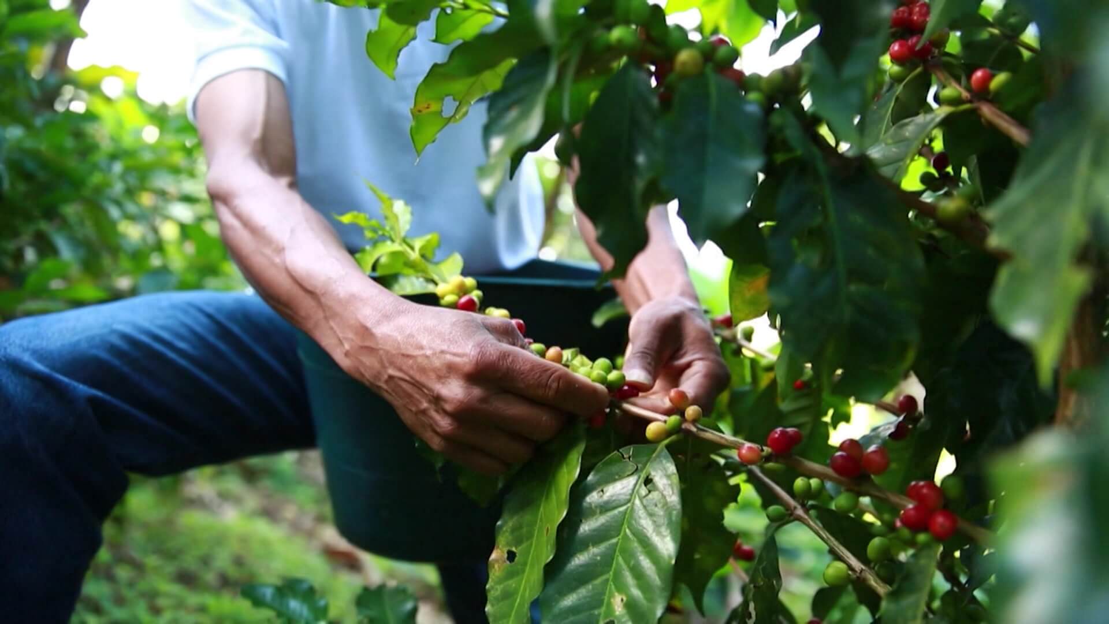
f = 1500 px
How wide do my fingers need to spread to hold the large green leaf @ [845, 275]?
Looks like 90mm.
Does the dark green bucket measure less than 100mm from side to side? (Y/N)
N
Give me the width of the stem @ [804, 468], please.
I'd say 7mm.
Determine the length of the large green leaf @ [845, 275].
I make the large green leaf @ [845, 275] about 173mm.
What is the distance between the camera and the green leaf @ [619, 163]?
About 875mm from the camera.
